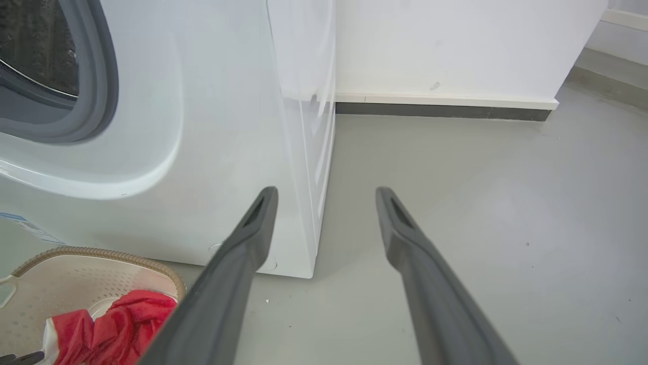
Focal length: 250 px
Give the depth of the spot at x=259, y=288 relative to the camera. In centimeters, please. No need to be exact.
Maybe 47 cm.

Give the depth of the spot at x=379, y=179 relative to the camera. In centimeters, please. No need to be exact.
Maybe 65 cm.

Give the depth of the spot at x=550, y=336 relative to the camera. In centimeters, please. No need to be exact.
Maybe 39 cm.

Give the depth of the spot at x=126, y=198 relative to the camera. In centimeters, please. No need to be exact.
Maybe 32 cm.

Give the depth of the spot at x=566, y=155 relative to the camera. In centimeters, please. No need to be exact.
Maybe 67 cm.

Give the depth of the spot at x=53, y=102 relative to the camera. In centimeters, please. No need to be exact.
Maybe 32 cm.

